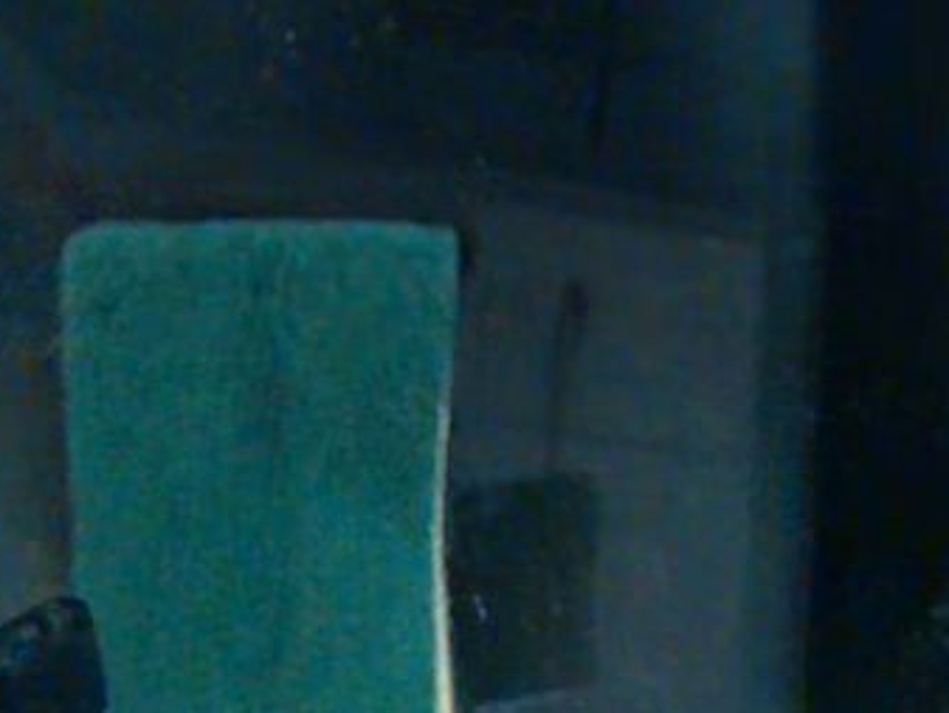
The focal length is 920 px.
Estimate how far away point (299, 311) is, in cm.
13.3
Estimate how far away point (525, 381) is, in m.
0.17
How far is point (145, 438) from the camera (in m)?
0.13
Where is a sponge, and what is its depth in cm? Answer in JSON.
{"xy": [260, 522], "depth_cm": 13.1}
